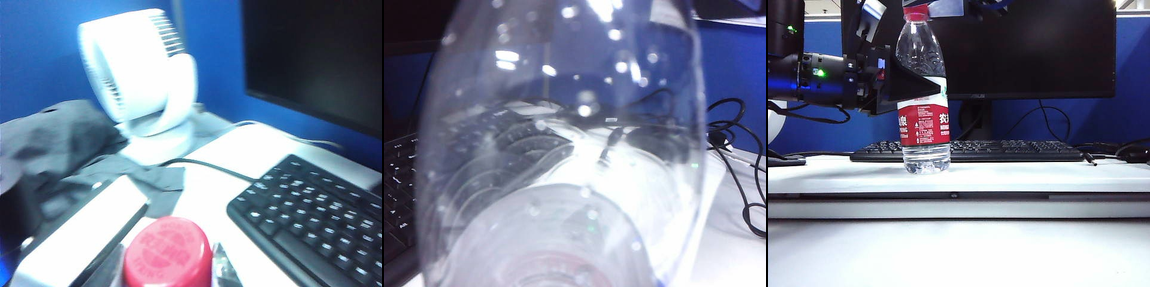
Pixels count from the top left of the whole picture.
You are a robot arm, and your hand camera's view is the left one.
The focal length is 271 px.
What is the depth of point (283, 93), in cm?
35.5
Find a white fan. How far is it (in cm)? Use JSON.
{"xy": [144, 78], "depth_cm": 46.6}
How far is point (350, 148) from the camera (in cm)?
46.6
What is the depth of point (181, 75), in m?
0.488
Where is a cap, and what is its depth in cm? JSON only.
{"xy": [168, 259], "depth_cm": 8.5}
